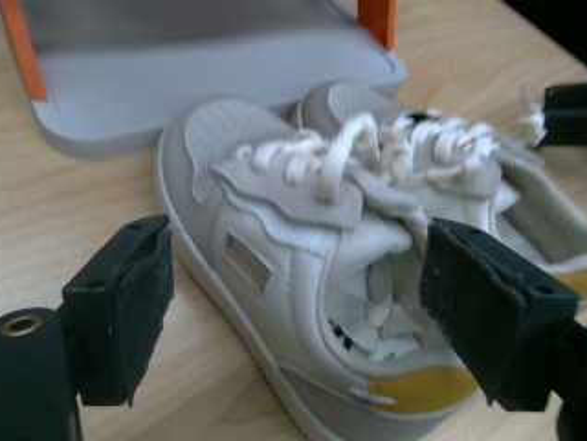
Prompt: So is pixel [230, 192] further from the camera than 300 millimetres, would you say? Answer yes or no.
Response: no

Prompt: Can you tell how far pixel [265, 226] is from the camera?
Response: 12.4 centimetres

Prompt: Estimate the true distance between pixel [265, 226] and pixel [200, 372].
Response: 6.4 centimetres

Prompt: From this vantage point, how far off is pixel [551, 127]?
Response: 29.0 centimetres

